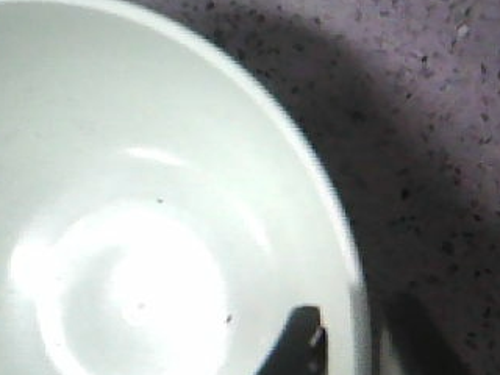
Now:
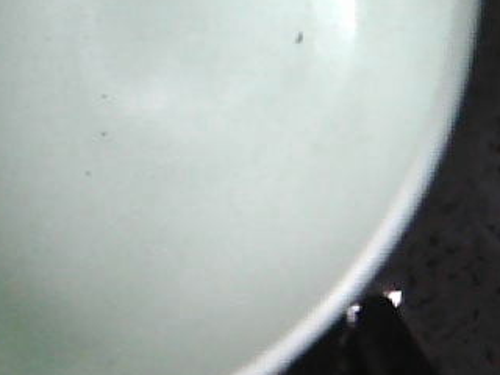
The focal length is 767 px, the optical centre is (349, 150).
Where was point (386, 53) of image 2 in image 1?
hidden
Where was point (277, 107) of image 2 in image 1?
out of view
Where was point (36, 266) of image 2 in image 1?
out of view
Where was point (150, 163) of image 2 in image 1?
out of view
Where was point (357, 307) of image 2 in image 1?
on the gripper
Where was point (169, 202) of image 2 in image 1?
out of view
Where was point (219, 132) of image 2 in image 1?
out of view
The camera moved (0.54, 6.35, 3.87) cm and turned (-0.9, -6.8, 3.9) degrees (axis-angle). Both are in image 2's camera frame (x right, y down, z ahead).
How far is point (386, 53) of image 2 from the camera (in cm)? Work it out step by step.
Same point in image 1: hidden, so can't triangulate
Estimated depth ≈ 14.1 cm
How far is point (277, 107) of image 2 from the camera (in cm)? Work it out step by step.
Same point in image 1: out of view, so can't triangulate
Estimated depth ≈ 15.4 cm
